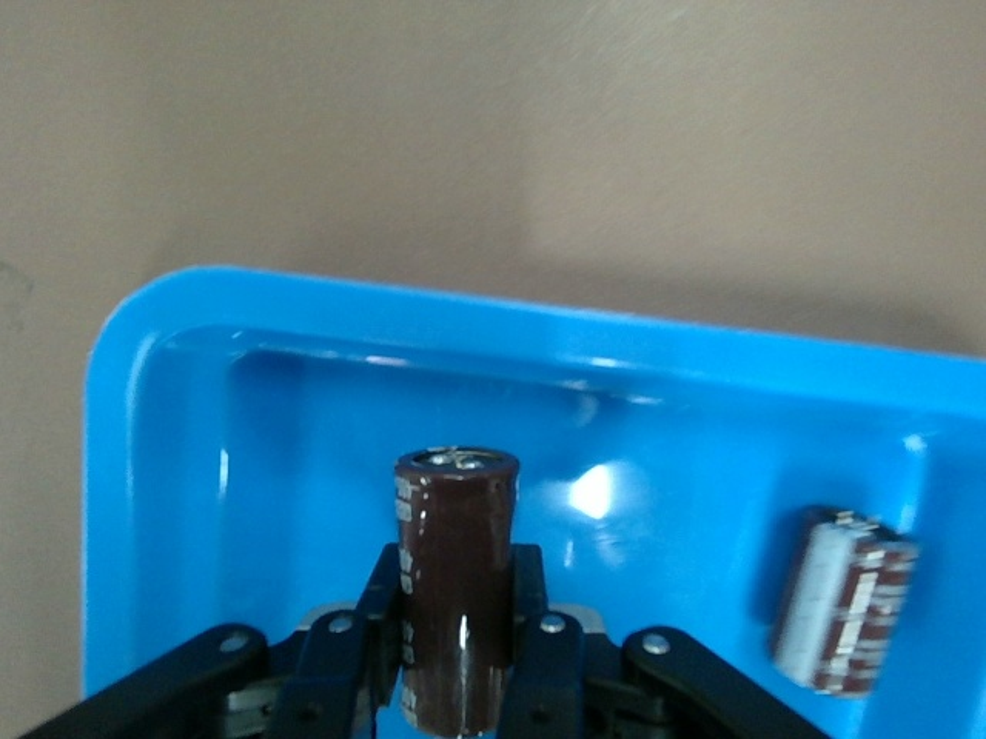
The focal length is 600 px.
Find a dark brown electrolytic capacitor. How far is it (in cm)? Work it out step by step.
Location: (456, 491)
Edge pixels: (404, 591), (510, 591)
Apparent size = 510 - 404 = 106 px
Physical size ≈ 2.4 cm
Distance = focal length · physical size / apparent size = 600 · 2.4 / 106 = 13.6 cm
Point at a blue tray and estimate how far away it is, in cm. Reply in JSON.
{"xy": [254, 399], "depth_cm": 18.0}
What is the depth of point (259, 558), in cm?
18.8
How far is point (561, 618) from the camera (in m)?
0.121
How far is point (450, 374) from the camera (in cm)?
17.8
